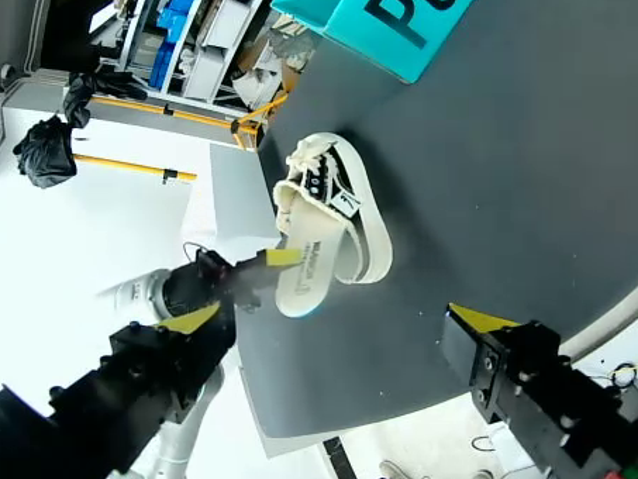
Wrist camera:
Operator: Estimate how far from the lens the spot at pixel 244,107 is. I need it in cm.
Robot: The spot at pixel 244,107 sits about 257.9 centimeters away.
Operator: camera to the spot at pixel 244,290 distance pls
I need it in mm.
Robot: 361 millimeters from the camera.
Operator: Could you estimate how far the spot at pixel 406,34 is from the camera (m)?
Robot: It's roughly 0.282 meters from the lens.
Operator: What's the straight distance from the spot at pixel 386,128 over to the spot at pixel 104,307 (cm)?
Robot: About 49.8 centimeters.
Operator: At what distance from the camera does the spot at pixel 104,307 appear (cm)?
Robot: The depth is 35.6 centimeters.
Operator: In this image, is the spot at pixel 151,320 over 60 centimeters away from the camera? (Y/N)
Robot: N
